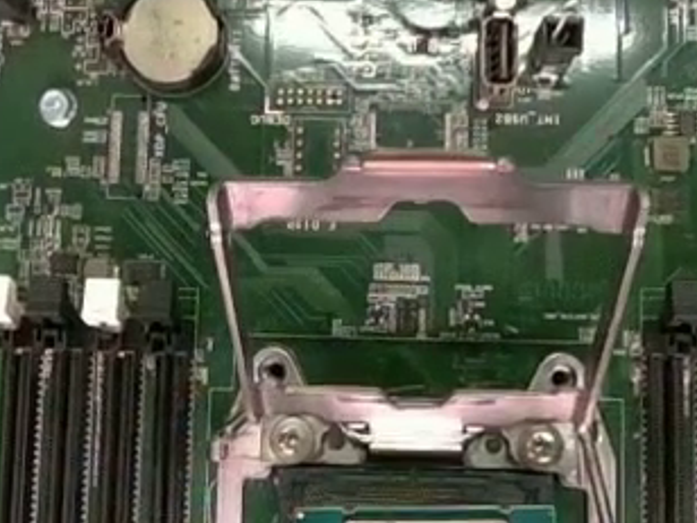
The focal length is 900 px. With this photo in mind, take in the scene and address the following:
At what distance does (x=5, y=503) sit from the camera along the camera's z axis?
0.175 metres

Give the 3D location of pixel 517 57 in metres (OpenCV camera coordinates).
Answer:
(0.034, -0.041, 0.179)

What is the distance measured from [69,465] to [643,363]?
0.112 meters

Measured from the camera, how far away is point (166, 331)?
0.555ft

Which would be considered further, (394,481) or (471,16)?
(471,16)

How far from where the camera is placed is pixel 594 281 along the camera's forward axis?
0.175 meters

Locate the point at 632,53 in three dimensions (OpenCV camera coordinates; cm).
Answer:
(5.7, -4.2, 17.8)

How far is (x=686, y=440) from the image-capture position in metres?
0.169

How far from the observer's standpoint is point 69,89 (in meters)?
0.184

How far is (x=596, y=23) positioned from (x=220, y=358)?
0.101 m

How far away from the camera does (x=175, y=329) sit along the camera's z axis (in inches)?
6.67

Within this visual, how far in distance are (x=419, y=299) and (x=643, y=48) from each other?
68mm

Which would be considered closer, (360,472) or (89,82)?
(360,472)

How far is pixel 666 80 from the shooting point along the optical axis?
0.582ft

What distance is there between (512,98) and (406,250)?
0.037 m

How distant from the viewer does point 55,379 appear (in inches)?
6.89
